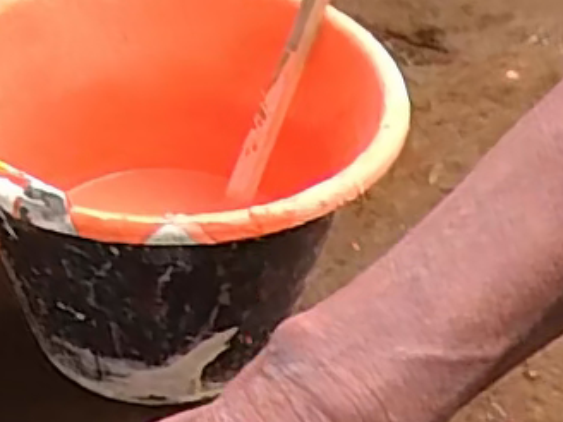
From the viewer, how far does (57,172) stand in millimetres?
723

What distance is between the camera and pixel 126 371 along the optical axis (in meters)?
0.608

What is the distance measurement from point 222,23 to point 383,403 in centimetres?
50.0

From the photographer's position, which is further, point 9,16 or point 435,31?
point 435,31

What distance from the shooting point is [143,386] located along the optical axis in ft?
2.046

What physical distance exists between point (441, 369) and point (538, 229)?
5.1 centimetres

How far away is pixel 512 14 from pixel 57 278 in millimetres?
750

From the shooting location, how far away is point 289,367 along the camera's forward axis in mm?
271

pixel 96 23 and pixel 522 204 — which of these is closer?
pixel 522 204

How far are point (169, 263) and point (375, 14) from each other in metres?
0.715

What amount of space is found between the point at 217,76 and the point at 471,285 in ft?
1.586

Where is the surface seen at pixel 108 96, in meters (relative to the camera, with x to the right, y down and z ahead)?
(-0.131, -0.086, 0.729)

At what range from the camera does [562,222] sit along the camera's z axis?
0.277m

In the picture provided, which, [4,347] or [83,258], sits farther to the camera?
[4,347]

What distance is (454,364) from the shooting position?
0.859ft

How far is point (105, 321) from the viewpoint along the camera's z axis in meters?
0.570

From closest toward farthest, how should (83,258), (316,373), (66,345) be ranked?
(316,373) → (83,258) → (66,345)

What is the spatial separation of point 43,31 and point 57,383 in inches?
9.90

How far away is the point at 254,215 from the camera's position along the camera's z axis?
0.486 m

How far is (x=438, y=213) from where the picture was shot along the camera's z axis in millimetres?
293

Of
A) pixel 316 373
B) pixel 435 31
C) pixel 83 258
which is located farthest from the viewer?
pixel 435 31

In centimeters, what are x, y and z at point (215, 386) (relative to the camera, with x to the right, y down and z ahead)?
(-4.4, 11.7, 63.4)

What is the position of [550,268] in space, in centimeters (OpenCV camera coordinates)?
(7.5, 1.6, 27.2)
